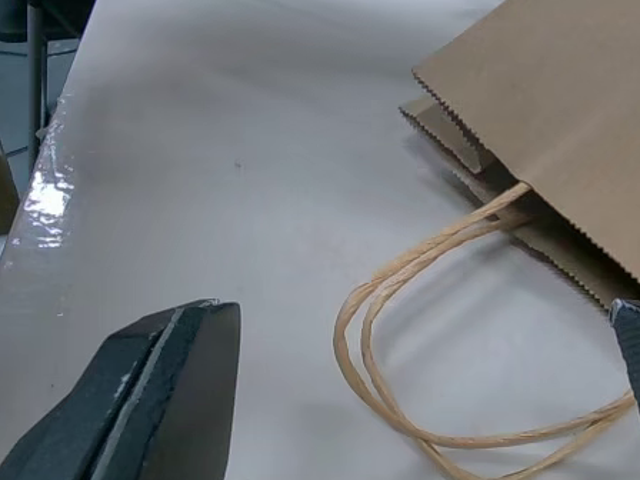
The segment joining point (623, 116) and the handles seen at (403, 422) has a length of twelve centimetres.
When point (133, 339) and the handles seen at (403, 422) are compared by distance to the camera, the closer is point (133, 339).
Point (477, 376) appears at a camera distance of seventeen centimetres.
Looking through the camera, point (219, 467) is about eight centimetres away.
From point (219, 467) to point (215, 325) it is two centimetres.
